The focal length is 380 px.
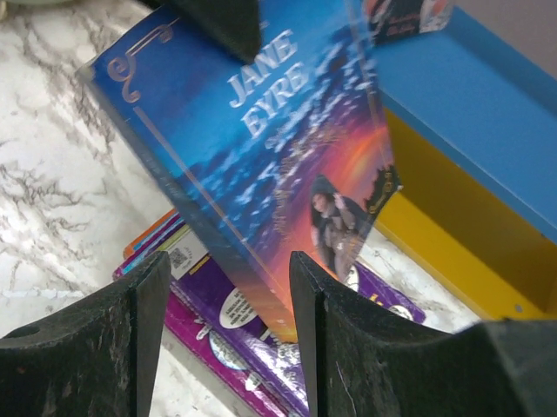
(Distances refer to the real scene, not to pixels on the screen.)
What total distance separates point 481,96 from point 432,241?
0.164 metres

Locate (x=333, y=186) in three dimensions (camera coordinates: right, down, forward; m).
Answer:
(0.035, -0.014, 0.250)

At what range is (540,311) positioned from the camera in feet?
1.494

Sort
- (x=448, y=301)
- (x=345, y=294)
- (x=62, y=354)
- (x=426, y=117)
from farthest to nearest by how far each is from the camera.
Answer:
(x=448, y=301)
(x=426, y=117)
(x=345, y=294)
(x=62, y=354)

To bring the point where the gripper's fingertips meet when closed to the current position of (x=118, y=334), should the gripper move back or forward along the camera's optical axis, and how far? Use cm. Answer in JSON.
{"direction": "back", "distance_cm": 6.5}

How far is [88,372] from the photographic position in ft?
0.219

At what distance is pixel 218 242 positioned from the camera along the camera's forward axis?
19.8 cm

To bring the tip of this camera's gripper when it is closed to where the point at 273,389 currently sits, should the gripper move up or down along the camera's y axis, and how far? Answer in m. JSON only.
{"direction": "down", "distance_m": 0.110}

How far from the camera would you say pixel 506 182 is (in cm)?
32.8

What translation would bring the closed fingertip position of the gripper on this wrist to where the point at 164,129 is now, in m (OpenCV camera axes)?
(-0.029, -0.053, 0.011)

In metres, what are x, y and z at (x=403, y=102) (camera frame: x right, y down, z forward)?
(0.105, -0.090, 0.331)

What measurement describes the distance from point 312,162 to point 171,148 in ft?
0.310

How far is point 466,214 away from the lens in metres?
0.485

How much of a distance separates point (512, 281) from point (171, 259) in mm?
400

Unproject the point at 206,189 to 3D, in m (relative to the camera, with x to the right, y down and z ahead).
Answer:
(-0.035, -0.009, 0.178)

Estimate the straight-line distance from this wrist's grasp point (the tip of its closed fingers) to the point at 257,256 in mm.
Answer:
62

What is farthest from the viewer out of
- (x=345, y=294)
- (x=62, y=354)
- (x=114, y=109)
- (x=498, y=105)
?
(x=498, y=105)

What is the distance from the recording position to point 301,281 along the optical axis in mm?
117

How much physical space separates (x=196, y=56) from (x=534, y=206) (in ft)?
0.991

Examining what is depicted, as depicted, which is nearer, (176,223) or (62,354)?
(62,354)

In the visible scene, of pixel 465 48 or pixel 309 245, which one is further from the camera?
pixel 465 48

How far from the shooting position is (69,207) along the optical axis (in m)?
0.334

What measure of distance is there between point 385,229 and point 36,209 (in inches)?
14.16

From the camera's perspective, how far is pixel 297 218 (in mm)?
229

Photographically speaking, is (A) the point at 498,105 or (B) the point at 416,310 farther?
(A) the point at 498,105

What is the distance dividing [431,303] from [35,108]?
0.468 metres

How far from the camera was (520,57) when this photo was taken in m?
0.428
